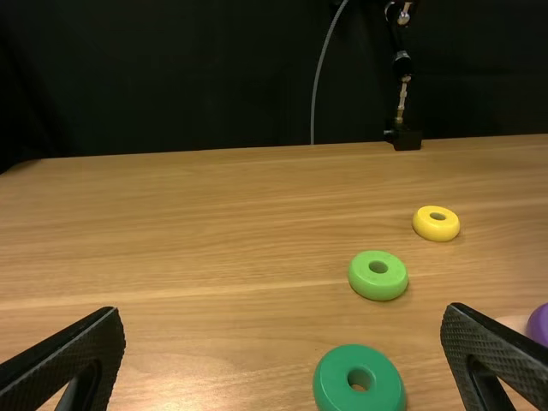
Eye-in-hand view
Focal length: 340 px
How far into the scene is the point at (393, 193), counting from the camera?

around 0.454 meters

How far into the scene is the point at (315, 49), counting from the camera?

around 0.617 meters

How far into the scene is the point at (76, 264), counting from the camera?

around 0.342 meters

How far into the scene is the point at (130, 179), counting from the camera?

around 0.511 meters

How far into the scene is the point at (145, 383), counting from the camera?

around 0.231 meters

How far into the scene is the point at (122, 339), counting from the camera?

around 0.081 meters

